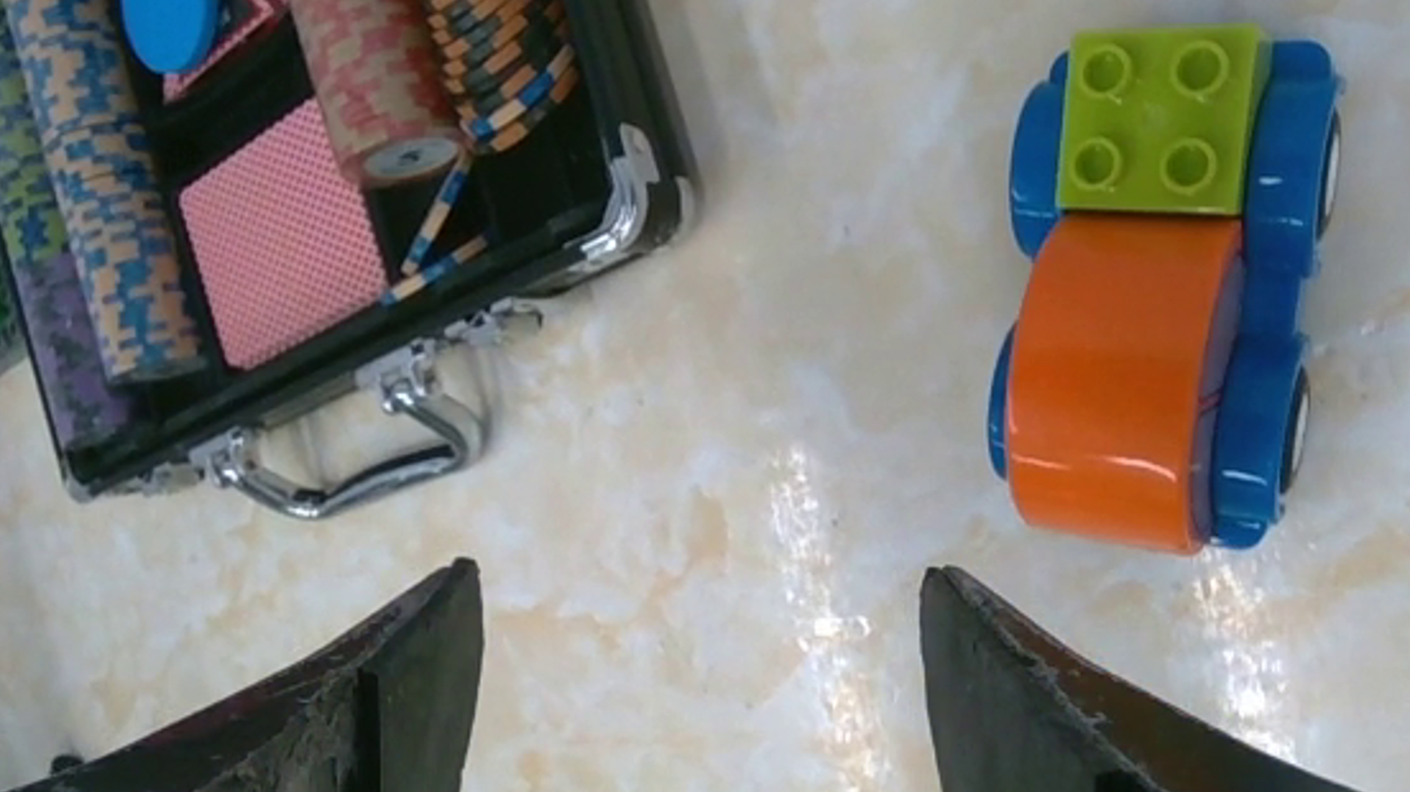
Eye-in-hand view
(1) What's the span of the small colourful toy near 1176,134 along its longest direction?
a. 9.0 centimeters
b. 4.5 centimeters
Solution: a
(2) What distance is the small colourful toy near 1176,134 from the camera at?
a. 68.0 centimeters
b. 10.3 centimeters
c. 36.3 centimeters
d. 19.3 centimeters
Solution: d
